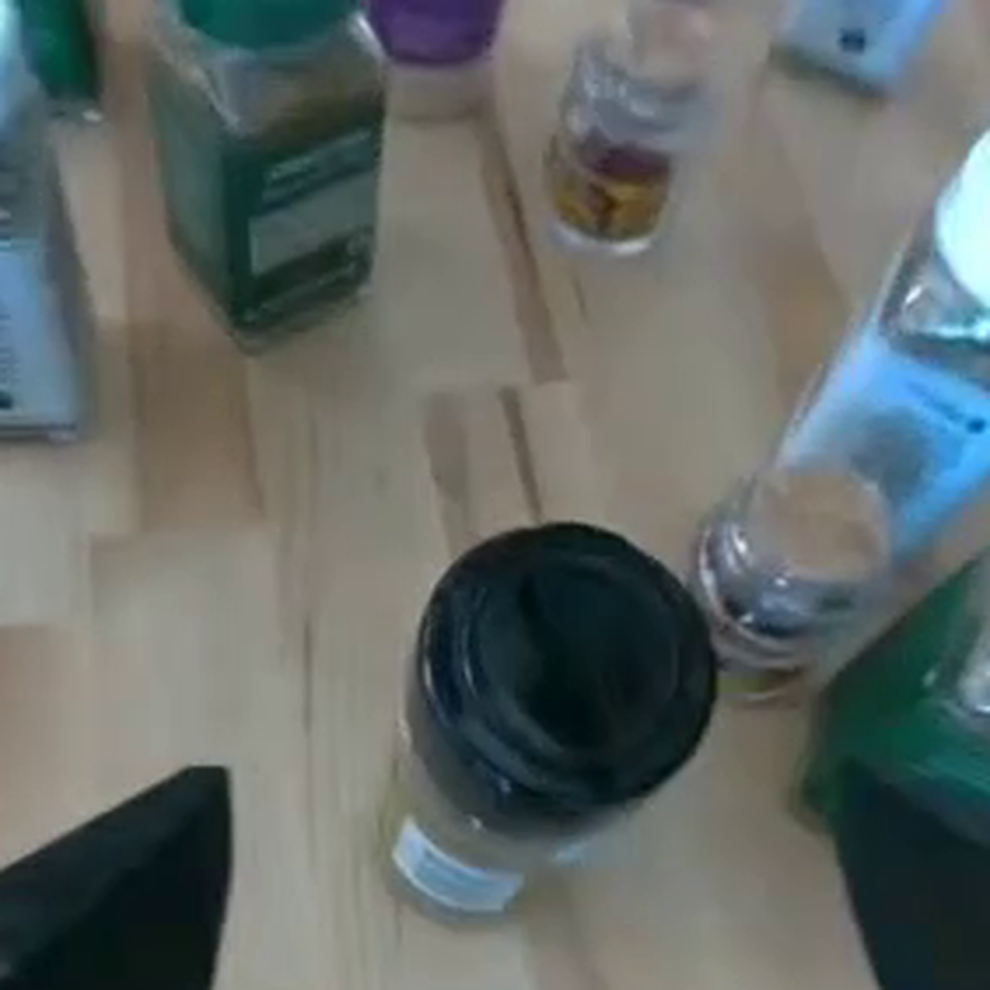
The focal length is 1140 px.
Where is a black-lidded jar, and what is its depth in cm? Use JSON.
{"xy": [564, 666], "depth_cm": 16.2}
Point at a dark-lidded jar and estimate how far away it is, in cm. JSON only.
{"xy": [271, 61], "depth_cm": 22.5}
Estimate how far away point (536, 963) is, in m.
0.248
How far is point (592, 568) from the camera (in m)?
0.170
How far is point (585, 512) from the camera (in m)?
0.296
